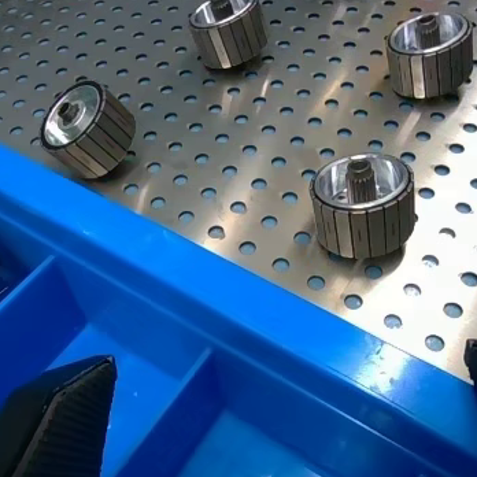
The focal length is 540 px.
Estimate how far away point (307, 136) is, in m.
0.254
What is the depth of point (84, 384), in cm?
8.7
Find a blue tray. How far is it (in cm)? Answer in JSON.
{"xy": [298, 469], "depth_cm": 16.4}
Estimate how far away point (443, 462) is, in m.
0.104
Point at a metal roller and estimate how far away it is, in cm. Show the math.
Position in the image: (362, 192)
Endpoints: (357, 154), (372, 256)
Span in the image = √((372 − 357)² + (256 − 154)²) = 103 px
Real span ≈ 3.9 cm
Distance = focal length × real span ÷ span in the image = 540 × 3.9 ÷ 103 = 20.4 cm
